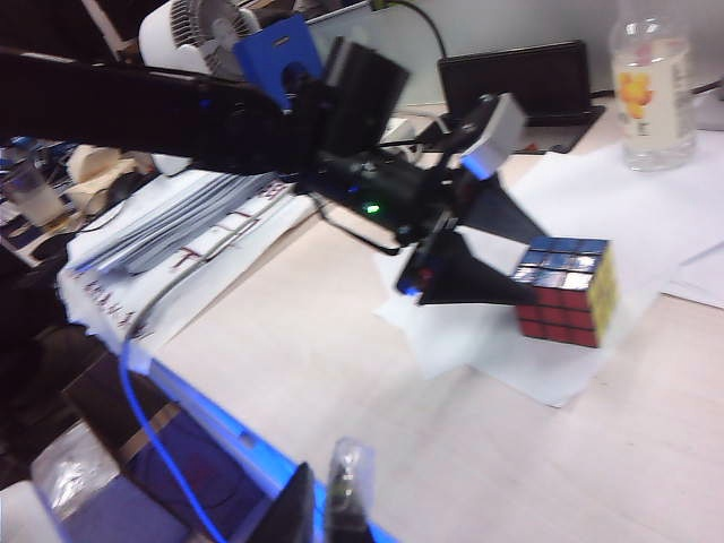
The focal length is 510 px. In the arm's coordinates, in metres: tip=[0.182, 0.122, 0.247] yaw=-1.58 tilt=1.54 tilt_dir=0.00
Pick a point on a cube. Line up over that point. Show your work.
Cube: pixel (532, 270)
Spot straight below the gripper: below the image
Error right in the image ≈ 0.073 m
Error up in the image ≈ 0.262 m
Image right, in the arm's axes = (cos(yaw), sin(yaw)) = (cos(-1.58), sin(-1.58)) = (-0.009, -1.000)
Image up, in the arm's axes = (-sin(yaw), cos(yaw)) = (1.000, -0.009)
Move = error right × image right + error up × image up = 0.073 × (-0.009, -1.000) + 0.262 × (1.000, -0.009) = (0.261, -0.075) m
New position = tip + move = (0.182, 0.122) + (0.261, -0.075) = (0.443, 0.047) m
Length of the move = √(0.261² + (-0.075)²) = 0.272 m
Lined up before moving (within 0.02 m)? 0.272 ≥ 0.02, so no
